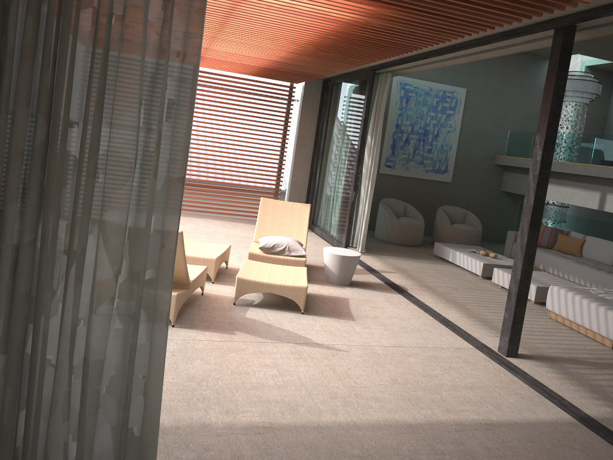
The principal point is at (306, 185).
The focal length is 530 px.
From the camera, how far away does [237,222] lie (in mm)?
9940

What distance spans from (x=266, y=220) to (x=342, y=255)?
4.30 feet

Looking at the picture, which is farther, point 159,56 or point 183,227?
point 183,227

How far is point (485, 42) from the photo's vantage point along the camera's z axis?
541cm

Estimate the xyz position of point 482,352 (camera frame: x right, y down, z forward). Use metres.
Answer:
(1.60, 1.51, 4.79)

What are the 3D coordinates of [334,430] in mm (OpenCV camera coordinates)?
(164, 1445, 3125)

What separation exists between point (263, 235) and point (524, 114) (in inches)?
304

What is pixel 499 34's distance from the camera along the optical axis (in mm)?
5100

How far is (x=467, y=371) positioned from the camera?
4311 millimetres

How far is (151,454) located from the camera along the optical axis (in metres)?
1.95

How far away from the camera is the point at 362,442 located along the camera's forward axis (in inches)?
120

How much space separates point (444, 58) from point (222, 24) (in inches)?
113

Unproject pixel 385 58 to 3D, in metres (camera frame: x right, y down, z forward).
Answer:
(0.95, -1.52, 6.32)

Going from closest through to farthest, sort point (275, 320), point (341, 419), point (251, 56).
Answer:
point (341, 419) < point (275, 320) < point (251, 56)

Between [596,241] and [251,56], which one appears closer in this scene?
[251,56]

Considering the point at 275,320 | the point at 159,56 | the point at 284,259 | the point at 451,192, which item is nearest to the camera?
the point at 159,56

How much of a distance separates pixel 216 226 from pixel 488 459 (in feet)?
22.1

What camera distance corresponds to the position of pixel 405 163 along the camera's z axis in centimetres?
1123

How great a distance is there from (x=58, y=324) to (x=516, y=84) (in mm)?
11626

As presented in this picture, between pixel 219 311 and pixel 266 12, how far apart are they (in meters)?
2.80

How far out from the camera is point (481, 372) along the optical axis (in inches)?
171

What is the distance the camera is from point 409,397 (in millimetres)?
3698

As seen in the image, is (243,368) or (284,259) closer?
(243,368)
